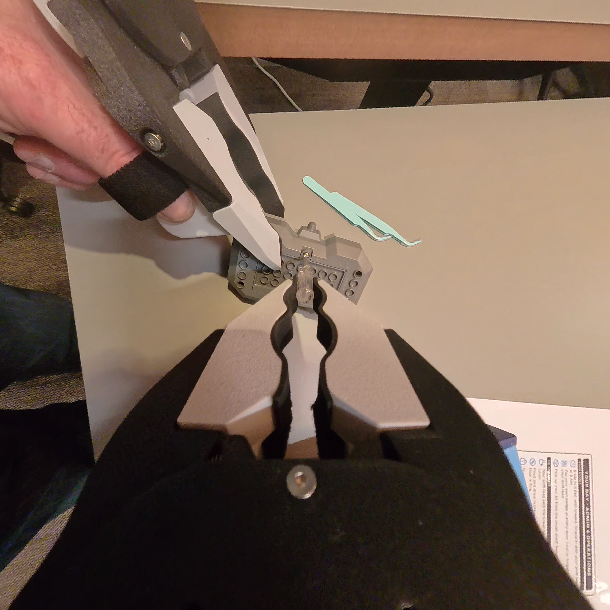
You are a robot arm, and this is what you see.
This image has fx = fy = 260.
> Distance of the spot at pixel <321, 409> from the lens, in millimeters? Answer in a sentence.
Seen from the camera, the spot at pixel <321, 409> lies at a depth of 216 millimetres.
> Distance of the spot at pixel <391, 315> from the lens, in millimeters? Answer in a sentence.
Seen from the camera, the spot at pixel <391, 315> lies at a depth of 243 millimetres.
> Distance of the spot at pixel <582, 390> from the lens, in millimeters? Answer in a sentence.
Seen from the camera, the spot at pixel <582, 390> lies at a depth of 270 millimetres.
> Distance of the spot at pixel <200, 388> from the lens, in millimeters? Answer in a sentence.
Seen from the camera, the spot at pixel <200, 388> lies at a depth of 72 millimetres.
> Distance of the spot at pixel <18, 63> from the lens, in millimeters? Answer in a sentence.
Seen from the camera, the spot at pixel <18, 63> lies at a depth of 83 millimetres.
> Distance of the spot at pixel <587, 66> from the lens, in millimeters? Answer in a sentence.
Seen from the camera, the spot at pixel <587, 66> lies at a depth of 1377 millimetres.
> How far apart are the spot at pixel <582, 390> and the spot at pixel <587, 66> in real space, point to point, in millimeters? Answer in a sentence.
distance from the spot at pixel <582, 390> to the spot at pixel <587, 66> is roughly 2151 millimetres
